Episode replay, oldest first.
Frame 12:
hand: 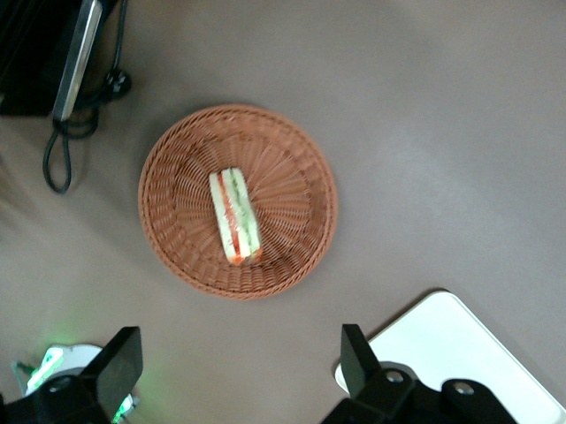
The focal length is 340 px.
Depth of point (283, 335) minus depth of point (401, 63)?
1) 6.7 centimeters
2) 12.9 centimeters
2) 12.9 centimeters
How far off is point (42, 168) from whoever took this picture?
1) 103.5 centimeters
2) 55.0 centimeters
2) 55.0 centimeters
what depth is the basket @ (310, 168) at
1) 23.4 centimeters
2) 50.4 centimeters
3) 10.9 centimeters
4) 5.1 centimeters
2) 50.4 centimeters
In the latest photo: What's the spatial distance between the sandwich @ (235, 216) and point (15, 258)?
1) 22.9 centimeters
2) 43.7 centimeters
2) 43.7 centimeters
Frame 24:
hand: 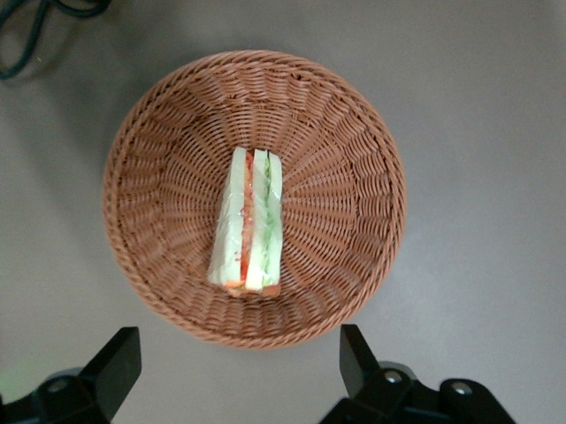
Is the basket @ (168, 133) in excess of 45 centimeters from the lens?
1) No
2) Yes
1) No
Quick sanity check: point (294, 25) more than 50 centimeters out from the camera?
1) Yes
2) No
2) No
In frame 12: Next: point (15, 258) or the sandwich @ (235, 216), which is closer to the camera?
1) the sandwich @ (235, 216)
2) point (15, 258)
1) the sandwich @ (235, 216)
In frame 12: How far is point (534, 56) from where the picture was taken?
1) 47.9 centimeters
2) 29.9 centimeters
1) 47.9 centimeters
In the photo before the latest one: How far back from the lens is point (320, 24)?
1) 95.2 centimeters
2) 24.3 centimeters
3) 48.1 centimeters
3) 48.1 centimeters
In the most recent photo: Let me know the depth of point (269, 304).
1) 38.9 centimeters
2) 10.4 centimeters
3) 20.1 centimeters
1) 38.9 centimeters
